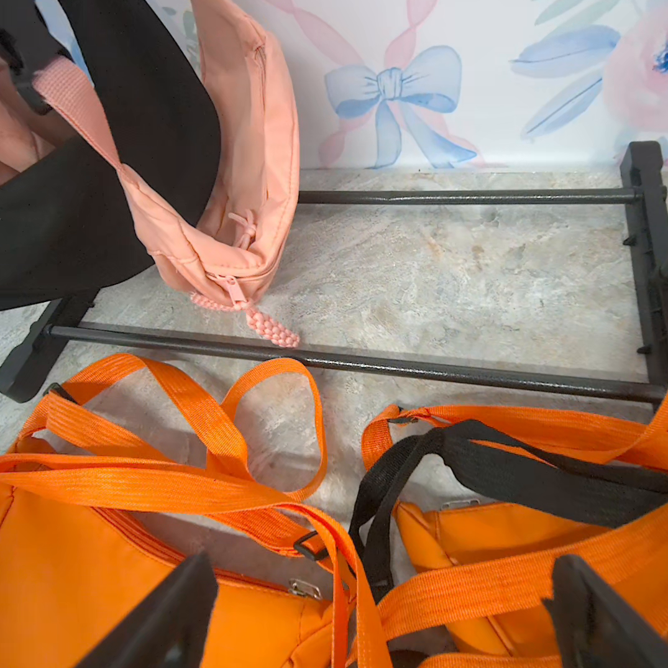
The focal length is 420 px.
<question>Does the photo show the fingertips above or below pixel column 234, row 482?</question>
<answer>below</answer>
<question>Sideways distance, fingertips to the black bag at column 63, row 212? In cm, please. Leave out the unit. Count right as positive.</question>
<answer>-23.9</answer>
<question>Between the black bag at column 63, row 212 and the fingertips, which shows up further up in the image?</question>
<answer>the black bag at column 63, row 212</answer>
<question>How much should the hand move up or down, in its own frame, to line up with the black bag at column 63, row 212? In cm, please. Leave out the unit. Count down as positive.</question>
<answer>-3.0</answer>
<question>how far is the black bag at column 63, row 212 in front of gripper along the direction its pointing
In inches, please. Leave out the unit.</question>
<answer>9.7</answer>
